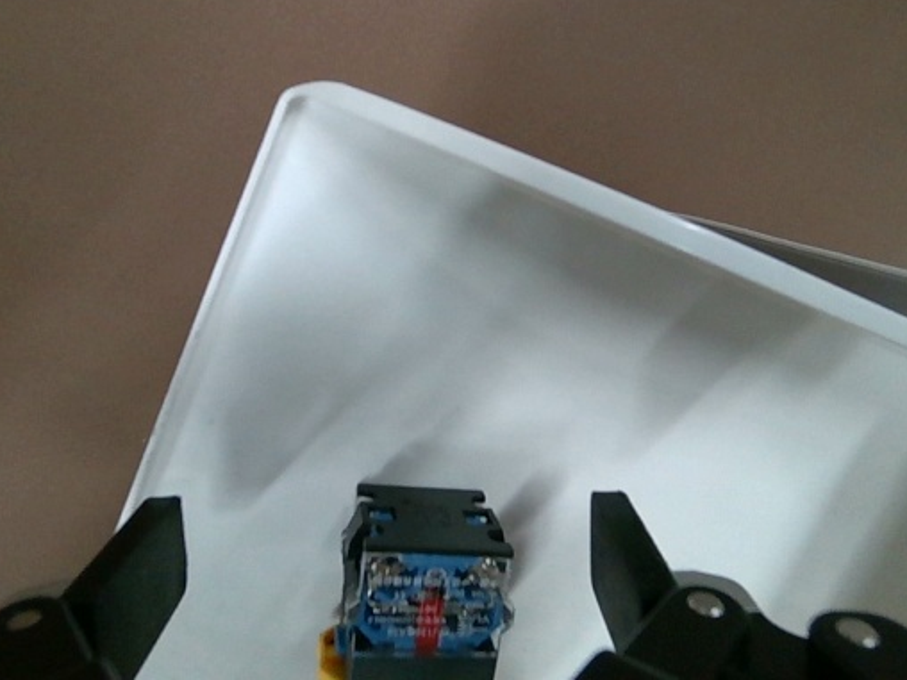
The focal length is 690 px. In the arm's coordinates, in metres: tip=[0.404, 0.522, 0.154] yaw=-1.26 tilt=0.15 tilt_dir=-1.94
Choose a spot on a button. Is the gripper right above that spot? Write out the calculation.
Button: pixel (425, 582)
Going straight down, the gripper lands at: (387, 505)
Offset right in the picture ≈ 0.007 m
Offset up in the picture ≈ -0.010 m
Picture right, in the arm's axes = (cos(yaw), sin(yaw)) = (cos(-1.26), sin(-1.26)) = (0.306, -0.952)
Picture up, in the arm's axes = (-sin(yaw), cos(yaw)) = (0.952, 0.306)
Move = offset right × picture right + offset up × picture up = 0.007 × (0.306, -0.952) + (-0.010) × (0.952, 0.306) = (-0.007, -0.010) m
New position = tip + move = (0.404, 0.522) + (-0.007, -0.010) = (0.397, 0.512) m
Distance to move = √((-0.007)² + (-0.010)²) = 0.012 m
Lined up (within 0.02 m)? 0.012 < 0.02, so yes
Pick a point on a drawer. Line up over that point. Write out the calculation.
Drawer: pixel (449, 288)
Going straight down, the gripper lands at: (387, 505)
Offset right in the picture ≈ 0.018 m
Offset up in the picture ≈ 0.048 m
Picture right, in the arm's axes = (cos(yaw), sin(yaw)) = (cos(-1.26), sin(-1.26)) = (0.306, -0.952)
Picture up, in the arm's axes = (-sin(yaw), cos(yaw)) = (0.952, 0.306)
Move = offset right × picture right + offset up × picture up = 0.018 × (0.306, -0.952) + 0.048 × (0.952, 0.306) = (0.051, -0.002) m
New position = tip + move = (0.404, 0.522) + (0.051, -0.002) = (0.455, 0.520) m
Distance to move = √(0.051² + (-0.002)²) = 0.051 m
Lined up before the move (within 0.02 m)? 0.051 ≥ 0.02, so no
